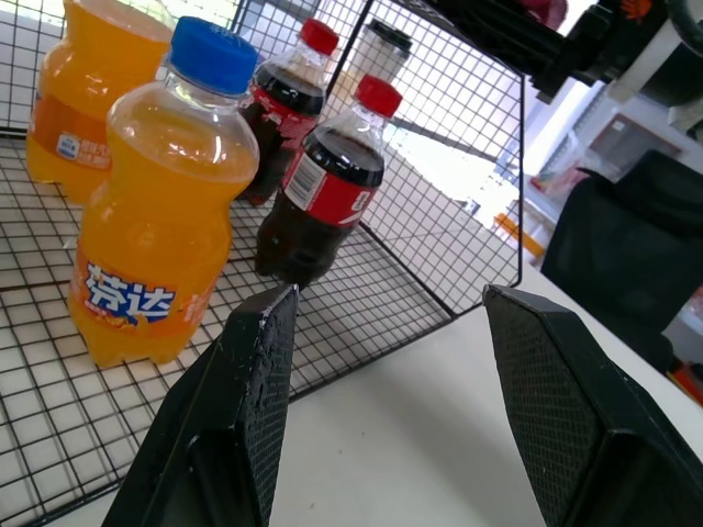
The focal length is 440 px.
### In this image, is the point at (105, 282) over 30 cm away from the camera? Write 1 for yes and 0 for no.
0

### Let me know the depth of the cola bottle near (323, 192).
27.3 cm

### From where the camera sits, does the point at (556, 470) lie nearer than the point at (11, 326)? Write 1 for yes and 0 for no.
1

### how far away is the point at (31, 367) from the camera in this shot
19.1 cm

